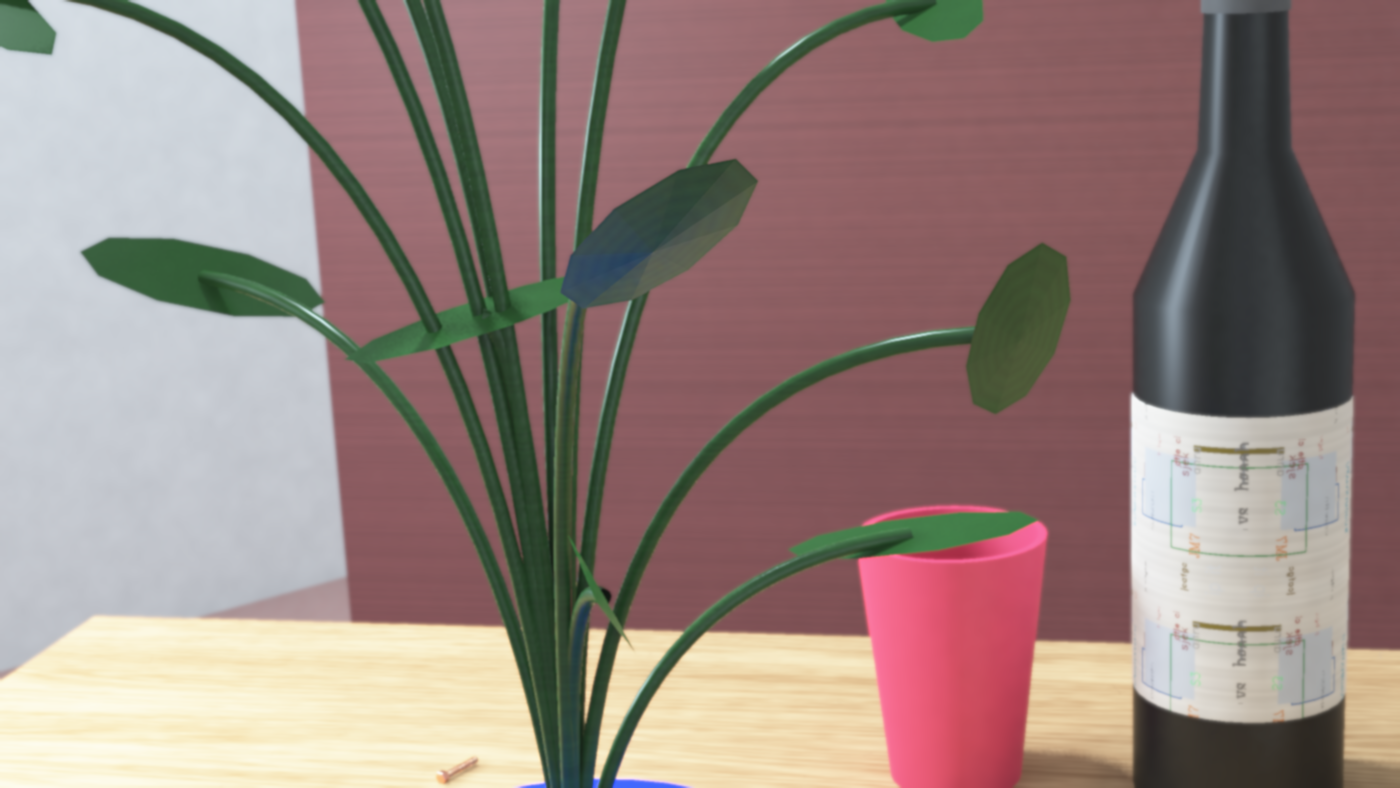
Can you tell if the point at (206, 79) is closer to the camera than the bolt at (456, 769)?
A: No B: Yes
A: No
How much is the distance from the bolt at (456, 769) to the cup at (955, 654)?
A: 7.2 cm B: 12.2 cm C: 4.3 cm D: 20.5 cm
D: 20.5 cm
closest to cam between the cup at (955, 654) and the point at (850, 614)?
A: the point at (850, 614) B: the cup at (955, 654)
B: the cup at (955, 654)
